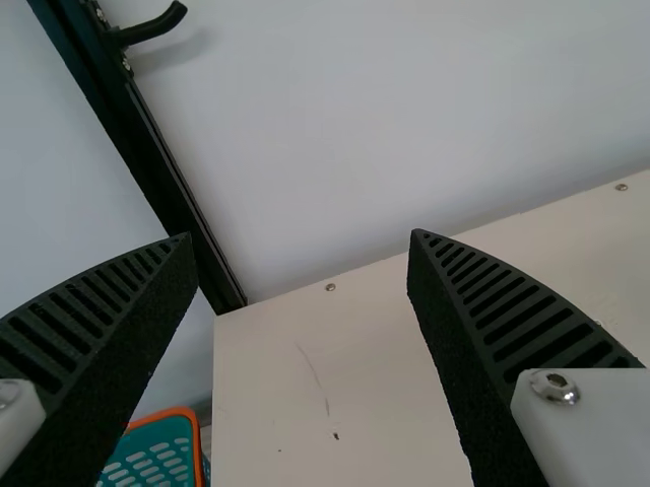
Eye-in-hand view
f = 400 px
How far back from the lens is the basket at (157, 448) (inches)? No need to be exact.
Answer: Relative to the camera, the basket at (157, 448) sits at a depth of 21 inches.
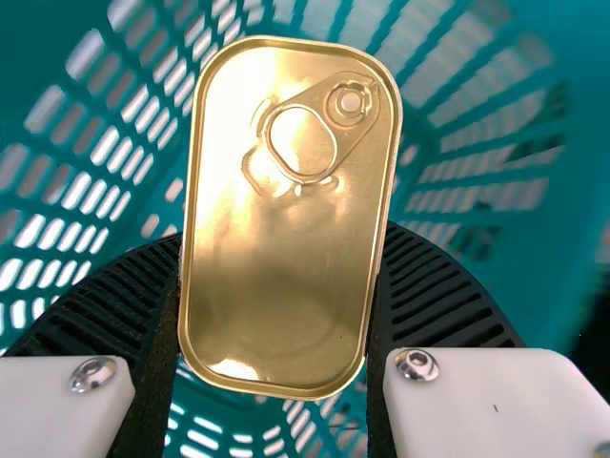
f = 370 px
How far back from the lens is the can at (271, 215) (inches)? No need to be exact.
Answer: Relative to the camera, the can at (271, 215) sits at a depth of 4 inches.
